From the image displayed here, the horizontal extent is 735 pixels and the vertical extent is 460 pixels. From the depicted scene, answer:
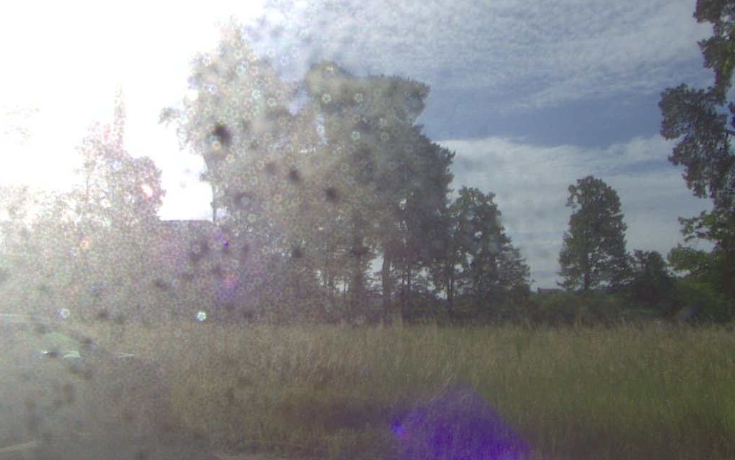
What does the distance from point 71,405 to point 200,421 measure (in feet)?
6.23

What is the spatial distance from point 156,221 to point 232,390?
205 ft

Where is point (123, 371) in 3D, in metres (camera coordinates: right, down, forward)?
(-2.93, 1.62, 8.08)

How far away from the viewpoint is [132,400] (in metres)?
8.10

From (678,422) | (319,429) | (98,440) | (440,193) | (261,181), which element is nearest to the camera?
(678,422)

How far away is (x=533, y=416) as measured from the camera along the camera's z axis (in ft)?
24.0

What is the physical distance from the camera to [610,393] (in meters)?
7.63

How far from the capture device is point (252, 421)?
332 inches

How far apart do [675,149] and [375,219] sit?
22.5m

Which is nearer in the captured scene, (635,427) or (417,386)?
(635,427)

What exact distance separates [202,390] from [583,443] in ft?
17.1

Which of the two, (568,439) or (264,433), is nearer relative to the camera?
(568,439)

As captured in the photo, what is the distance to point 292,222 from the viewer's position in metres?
70.6

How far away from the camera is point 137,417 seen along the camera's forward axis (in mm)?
8216

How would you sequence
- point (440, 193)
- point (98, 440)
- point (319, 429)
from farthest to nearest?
point (440, 193)
point (98, 440)
point (319, 429)

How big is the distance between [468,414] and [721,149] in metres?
42.3

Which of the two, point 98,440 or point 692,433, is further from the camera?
point 98,440

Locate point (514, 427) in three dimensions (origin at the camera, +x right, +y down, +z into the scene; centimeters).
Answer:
(149, 195, 720)

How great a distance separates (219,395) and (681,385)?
564 cm

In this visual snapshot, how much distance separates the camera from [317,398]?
8.76m

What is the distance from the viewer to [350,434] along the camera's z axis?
810cm

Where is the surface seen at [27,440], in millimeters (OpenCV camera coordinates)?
(-3581, 2104, 6918)

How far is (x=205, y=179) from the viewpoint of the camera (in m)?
52.9
